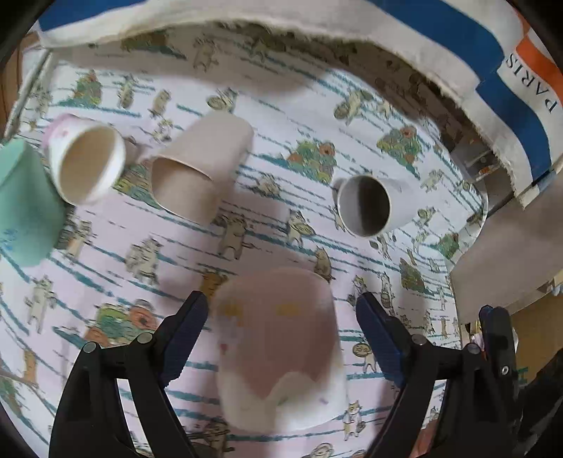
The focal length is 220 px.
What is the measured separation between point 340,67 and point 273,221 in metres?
0.212

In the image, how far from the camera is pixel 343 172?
30.9 centimetres

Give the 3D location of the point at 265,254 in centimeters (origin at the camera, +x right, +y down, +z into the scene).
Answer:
(-1.5, 1.9, 21.1)

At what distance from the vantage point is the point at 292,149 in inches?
11.27

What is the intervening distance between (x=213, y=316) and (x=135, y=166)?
0.177m

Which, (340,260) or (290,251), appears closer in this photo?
(290,251)

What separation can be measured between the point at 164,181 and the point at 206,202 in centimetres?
4.8

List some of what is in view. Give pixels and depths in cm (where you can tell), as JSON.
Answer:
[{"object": "pink-and-white mug", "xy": [278, 345]}, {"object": "white cup", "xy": [369, 204], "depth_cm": 30.6}, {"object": "cat-print cloth", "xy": [116, 243], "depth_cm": 15.0}, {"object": "mint cup", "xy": [21, 208]}]

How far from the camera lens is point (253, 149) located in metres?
0.276

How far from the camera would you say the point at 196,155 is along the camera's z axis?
0.148m

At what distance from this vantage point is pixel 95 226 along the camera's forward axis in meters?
0.146

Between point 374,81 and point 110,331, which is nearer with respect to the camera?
point 110,331

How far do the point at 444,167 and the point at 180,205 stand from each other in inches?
15.17

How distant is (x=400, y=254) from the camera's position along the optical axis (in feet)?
1.092

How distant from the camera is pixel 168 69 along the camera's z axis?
7.46 inches

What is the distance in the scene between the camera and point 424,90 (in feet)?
0.942

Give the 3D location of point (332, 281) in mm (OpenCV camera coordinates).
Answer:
(57, 50, 228)

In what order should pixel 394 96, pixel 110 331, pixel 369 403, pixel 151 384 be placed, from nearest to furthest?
pixel 151 384
pixel 110 331
pixel 369 403
pixel 394 96
